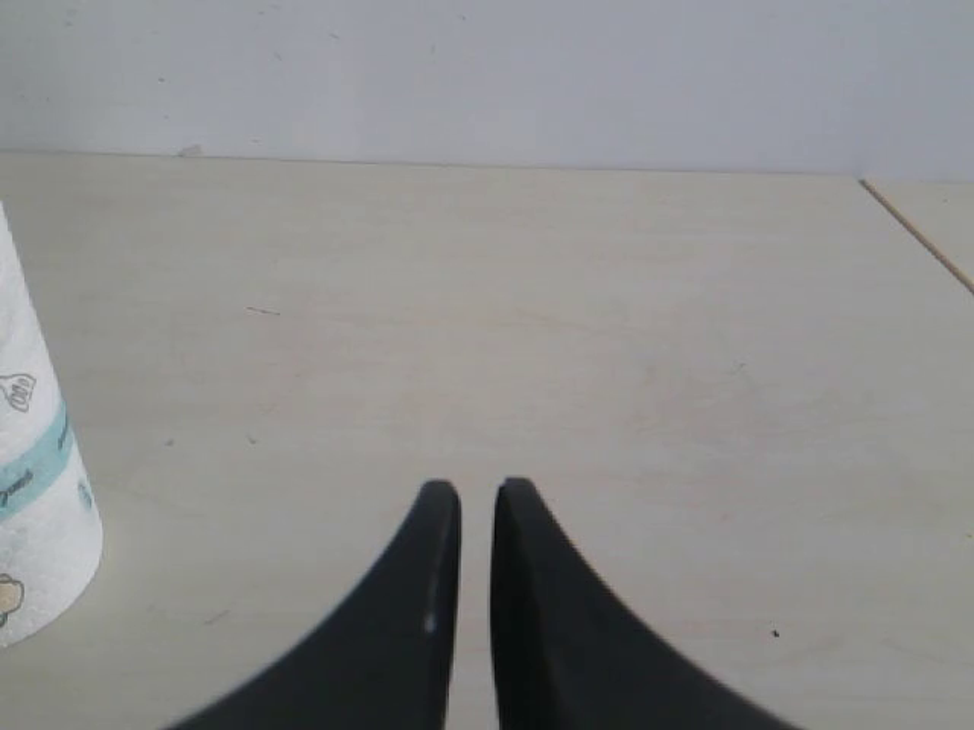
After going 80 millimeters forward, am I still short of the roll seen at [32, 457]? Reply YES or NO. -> YES.
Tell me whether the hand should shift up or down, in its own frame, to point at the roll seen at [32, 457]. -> Down.
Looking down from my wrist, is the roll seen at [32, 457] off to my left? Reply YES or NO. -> YES.
